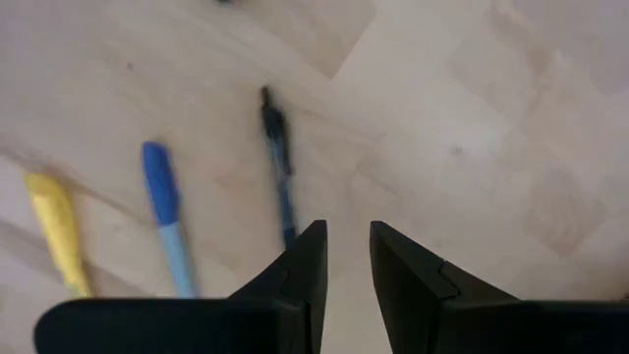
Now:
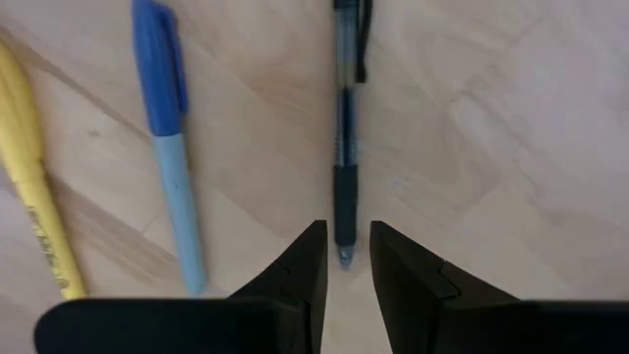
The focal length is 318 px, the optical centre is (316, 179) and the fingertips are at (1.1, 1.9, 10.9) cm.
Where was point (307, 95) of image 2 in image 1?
[257, 188]
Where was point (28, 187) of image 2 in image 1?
[73, 273]
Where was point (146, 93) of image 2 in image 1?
[154, 200]
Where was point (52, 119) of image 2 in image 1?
[86, 224]
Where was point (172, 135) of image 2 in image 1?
[171, 223]
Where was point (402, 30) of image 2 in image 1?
[311, 141]
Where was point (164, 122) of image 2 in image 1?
[167, 216]
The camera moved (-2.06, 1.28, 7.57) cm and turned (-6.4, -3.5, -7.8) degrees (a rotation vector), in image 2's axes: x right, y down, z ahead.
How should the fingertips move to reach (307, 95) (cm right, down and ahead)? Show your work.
Same point in image 1: (257, 188)
Lens distortion: small
Corrected for the turn = (257, 188) rotated by (6.4, 3.5, 7.8) degrees = (278, 146)
Shift in y = 146 − 95 = 51 px
Pixels from centre = 146 − 179 = -33 px
Depth = (focal length × move down − pixels from centre × move ahead) ÷ shift = (318 × 1.28 − (-33) × 7.57) ÷ 51 = (407.04 − (-249.81)) ÷ 51 = 656.85 ÷ 51 = 12.9 cm
Right of the camera = (x − centre x) × depth ÷ focal length = (307 − 316) × 12.9 ÷ 318 = -0.4 cm
Down from the camera = (y − centre y) × depth ÷ focal length = (95 − 179) × 12.9 ÷ 318 = -3.4 cm
Offset = (right, down, depth) − fingertips = (-0.4, -3.4, 12.9) − (1.1, 1.9, 10.9) = (-1.5, -5.3, 2.0) cm
Would closing now pinch that exact spot? no
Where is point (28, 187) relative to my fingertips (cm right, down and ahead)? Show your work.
Same point in image 1: (73, 273)
Lens distortion: small
Corrected for the turn = (73, 273) rotated by (6.4, 3.5, 7.8) degrees = (99, 202)
Shift in x = 99 − 28 = 71 px
Pixels from centre = 99 − 316 = -217 px
Depth = (focal length × move right − pixels from centre × move ahead) ÷ shift = (318 × (-2.06) − (-217) × 7.57) ÷ 71 = (-655.08 − (-1642.69)) ÷ 71 = 987.61 ÷ 71 = 13.9 cm
Right of the camera ≈ -12.8 cm
Down from the camera ≈ 0.4 cm
Offset = (right, down, depth) − fingertips = (-12.8, 0.4, 13.9) − (1.1, 1.9, 10.9) = (-13.9, -1.5, 3.0) cm
Would closing now pinch that exact spot? no
